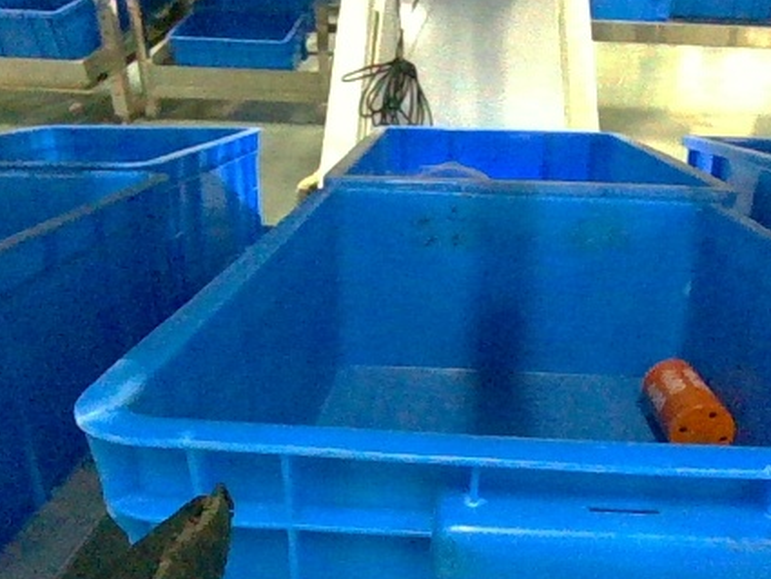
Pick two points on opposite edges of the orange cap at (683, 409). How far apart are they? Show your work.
Physical span ≈ 4.6 cm
Opposite edges: (658, 427), (714, 390)
Span in the image = √((714 - 658)² + (427 - 390)²) = 67 px
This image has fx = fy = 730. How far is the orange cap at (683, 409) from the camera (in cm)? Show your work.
Depth = focal length · physical span / span in the image = 730 · 4.6 / 67 = 50.1 cm
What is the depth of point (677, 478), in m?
0.197
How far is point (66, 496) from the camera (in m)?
0.419
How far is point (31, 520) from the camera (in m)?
0.409
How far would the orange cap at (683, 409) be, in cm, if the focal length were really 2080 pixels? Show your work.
Depth = focal length · physical span / span in the image = 2080 · 4.6 / 67 = 142.8 cm
